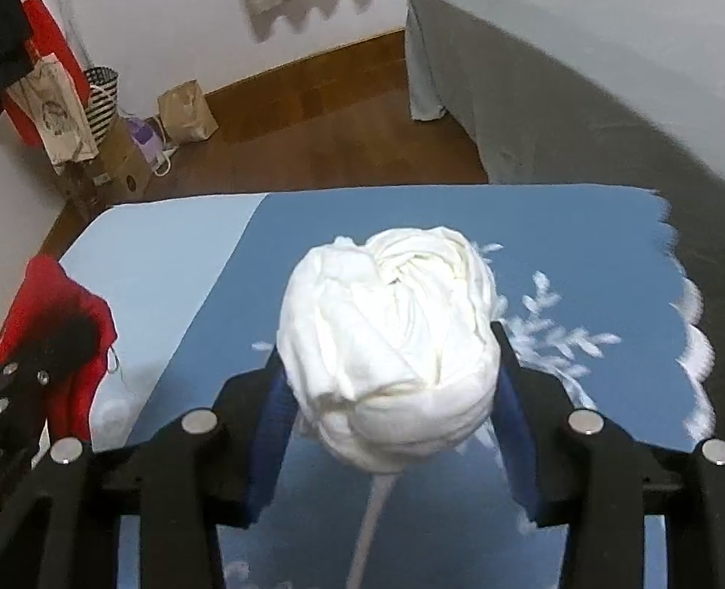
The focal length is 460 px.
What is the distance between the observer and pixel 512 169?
3.299ft

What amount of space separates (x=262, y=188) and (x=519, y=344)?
1388 mm

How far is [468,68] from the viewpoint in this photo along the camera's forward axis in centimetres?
105.4

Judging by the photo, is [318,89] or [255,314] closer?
[255,314]

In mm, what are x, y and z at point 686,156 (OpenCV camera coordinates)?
(362, -141, 404)

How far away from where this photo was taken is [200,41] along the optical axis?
1.712 m

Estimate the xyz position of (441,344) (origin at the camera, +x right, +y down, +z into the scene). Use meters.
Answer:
(0.017, 0.011, 0.097)

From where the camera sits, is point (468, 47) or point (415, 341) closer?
point (415, 341)

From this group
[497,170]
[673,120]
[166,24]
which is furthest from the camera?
[166,24]

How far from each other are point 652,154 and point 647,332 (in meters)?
0.374

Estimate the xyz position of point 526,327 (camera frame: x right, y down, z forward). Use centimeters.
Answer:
(9.2, 2.0, 24.9)

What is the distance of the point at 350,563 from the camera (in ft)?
0.622

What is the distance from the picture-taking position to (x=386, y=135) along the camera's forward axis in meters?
1.529

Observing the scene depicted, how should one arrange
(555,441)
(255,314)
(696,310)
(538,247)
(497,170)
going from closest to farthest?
(555,441) → (696,310) → (538,247) → (255,314) → (497,170)

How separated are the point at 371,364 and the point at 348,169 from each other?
1415 mm

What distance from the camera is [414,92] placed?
4.828ft

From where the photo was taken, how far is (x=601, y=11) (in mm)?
669

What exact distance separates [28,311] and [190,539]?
0.457 ft

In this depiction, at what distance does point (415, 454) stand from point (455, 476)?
0.124m

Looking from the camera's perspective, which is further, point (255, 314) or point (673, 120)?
point (673, 120)

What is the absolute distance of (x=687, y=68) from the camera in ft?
1.526

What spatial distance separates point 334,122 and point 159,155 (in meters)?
0.816

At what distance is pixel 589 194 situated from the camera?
0.301 meters
